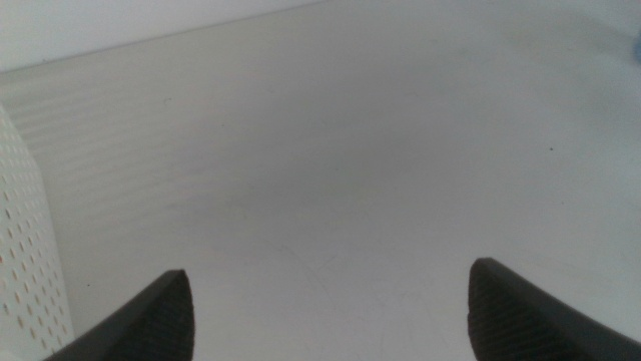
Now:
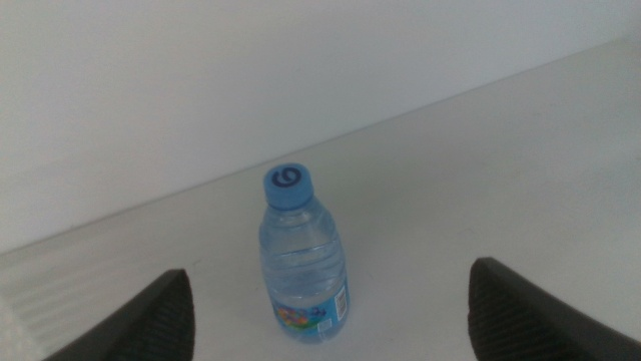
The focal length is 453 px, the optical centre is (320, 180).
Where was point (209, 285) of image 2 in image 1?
[180, 119]
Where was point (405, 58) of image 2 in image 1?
out of view
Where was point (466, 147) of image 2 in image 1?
[422, 24]
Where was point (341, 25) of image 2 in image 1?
out of view
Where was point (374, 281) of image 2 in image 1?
[326, 125]
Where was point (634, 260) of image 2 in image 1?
[543, 122]
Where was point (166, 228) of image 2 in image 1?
[138, 70]
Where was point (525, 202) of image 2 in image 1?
[464, 72]
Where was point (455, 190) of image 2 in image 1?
[406, 58]
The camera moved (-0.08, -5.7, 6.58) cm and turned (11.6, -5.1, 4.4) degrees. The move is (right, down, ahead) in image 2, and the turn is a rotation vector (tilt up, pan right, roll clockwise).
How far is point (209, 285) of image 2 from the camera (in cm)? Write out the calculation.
Match in image 1: (180, 119)
Lens distortion: small
Without the rotation = (180, 119) rotated by (-11.6, 5.1, -4.4) degrees = (223, 221)
Disparity in y = 221 - 285 = -64 px
Pixels from centre = 221 - 180 = 41 px
Depth = (focal length * move down - pixels from centre * move ahead) / disparity = (453 * (-5.7) - 41 * 6.58) / (-64) = (-2582.1 - 269.78) / (-64) = -2851.88 / (-64) = 44.6 cm
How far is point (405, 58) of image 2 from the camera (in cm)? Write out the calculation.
Match in image 1: out of view, so can't triangulate
Depth: about 55.8 cm
